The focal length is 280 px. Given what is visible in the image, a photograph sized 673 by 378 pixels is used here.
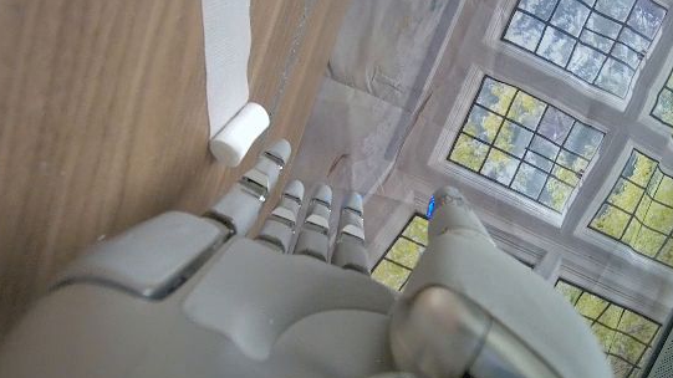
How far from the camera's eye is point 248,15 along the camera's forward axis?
0.609ft

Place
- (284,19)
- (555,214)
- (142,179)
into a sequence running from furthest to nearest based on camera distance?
(555,214) > (284,19) > (142,179)

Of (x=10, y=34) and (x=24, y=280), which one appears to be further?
(x=24, y=280)

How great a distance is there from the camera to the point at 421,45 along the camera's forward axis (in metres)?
0.55

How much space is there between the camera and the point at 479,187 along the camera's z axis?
1.874 ft

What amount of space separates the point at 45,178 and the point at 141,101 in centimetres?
4.6

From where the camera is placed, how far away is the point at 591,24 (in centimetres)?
53.5

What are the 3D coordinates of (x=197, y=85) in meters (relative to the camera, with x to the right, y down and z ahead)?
(-0.081, -0.056, 0.158)

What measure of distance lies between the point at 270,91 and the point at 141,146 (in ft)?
0.56

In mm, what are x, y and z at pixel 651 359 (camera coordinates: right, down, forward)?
(746, 375, 676)

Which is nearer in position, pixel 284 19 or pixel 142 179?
pixel 142 179

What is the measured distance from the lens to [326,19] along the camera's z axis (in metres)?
0.42

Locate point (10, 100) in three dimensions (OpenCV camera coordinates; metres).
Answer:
(-0.092, -0.023, 0.075)

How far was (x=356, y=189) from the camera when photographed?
22.62 inches

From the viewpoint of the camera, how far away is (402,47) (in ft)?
1.81

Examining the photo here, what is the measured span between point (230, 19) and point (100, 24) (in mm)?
88

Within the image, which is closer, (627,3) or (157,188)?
(157,188)

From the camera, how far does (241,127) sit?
207 mm

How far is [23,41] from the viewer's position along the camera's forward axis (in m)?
0.07

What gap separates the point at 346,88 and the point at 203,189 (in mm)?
419

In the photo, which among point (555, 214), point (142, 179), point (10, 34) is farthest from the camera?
point (555, 214)

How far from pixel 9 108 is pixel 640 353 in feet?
3.44

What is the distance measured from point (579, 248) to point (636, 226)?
0.414 ft
